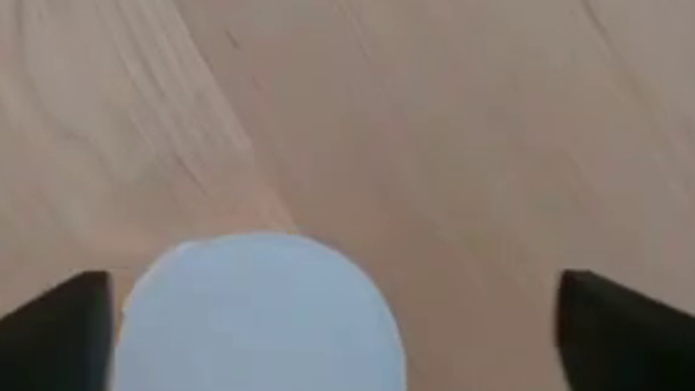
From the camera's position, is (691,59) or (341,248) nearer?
(341,248)

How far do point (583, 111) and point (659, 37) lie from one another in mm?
30

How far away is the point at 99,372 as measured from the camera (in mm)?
96

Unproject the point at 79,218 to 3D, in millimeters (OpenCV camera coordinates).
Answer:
(-62, 5, 177)

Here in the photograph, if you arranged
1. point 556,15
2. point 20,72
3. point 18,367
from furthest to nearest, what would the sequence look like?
1. point 556,15
2. point 20,72
3. point 18,367

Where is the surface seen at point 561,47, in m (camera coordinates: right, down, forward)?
(0.054, -0.038, 0.207)

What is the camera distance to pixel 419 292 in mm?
192

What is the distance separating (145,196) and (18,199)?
0.095ft

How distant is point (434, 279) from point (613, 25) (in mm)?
82

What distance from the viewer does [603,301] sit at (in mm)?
99

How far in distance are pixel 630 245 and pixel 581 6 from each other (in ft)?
0.204

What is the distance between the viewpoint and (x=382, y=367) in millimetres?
120

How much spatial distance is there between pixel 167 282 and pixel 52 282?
7.7 cm

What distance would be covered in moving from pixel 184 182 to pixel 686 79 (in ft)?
0.431

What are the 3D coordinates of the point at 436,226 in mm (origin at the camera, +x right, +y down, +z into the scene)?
(21, 7, 195)

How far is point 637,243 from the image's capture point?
0.205 metres

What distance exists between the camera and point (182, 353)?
0.359ft

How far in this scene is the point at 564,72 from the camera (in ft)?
0.678

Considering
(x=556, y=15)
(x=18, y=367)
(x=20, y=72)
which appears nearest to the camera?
(x=18, y=367)

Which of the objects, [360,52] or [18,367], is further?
[360,52]

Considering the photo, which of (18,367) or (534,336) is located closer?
(18,367)

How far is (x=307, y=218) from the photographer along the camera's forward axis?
0.188 meters

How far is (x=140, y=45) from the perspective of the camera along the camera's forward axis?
184mm
